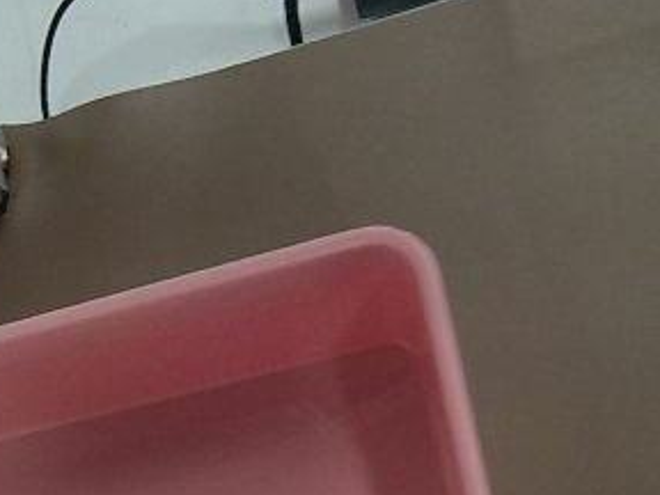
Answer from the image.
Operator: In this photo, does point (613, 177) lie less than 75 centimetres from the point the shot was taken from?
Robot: Yes
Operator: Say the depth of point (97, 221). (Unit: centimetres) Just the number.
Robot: 37.0
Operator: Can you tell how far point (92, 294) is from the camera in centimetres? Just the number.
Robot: 36.5
